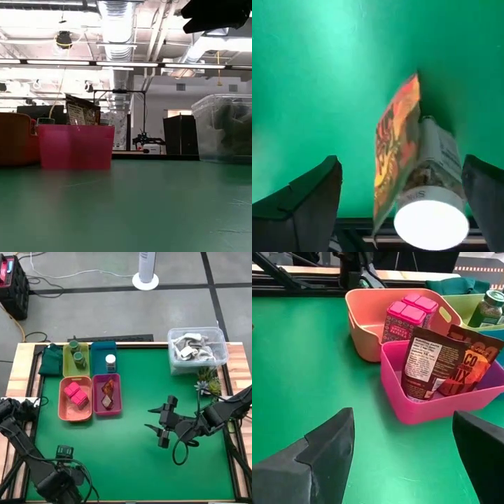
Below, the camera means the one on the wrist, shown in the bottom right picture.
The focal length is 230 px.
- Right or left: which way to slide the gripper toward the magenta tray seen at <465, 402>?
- Right
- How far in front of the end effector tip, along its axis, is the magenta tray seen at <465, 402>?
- Approx. 20.9 cm
